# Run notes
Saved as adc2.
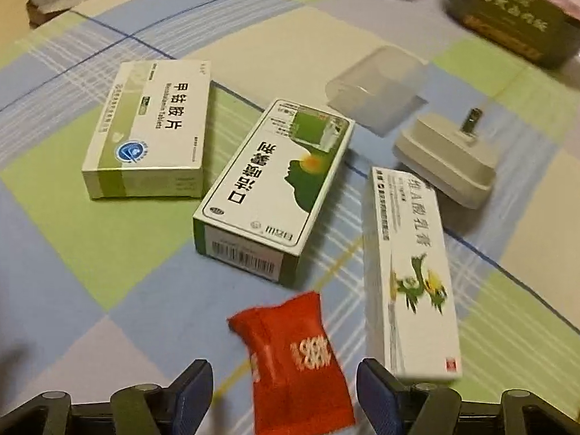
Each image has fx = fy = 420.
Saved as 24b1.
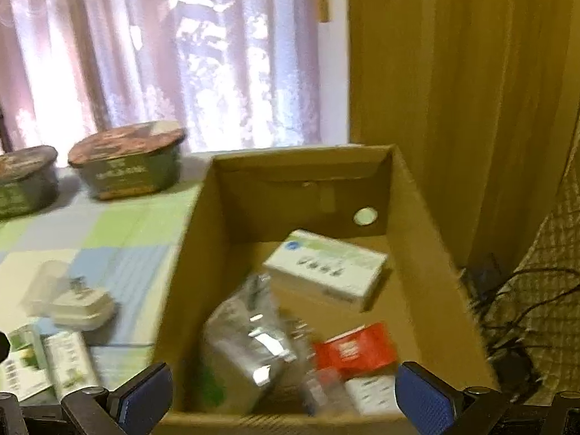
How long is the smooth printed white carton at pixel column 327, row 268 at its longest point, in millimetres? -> 130 millimeters
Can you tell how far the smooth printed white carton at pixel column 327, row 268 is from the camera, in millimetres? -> 466 millimeters
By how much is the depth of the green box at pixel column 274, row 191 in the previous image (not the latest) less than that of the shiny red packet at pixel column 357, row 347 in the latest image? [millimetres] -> 156 millimeters
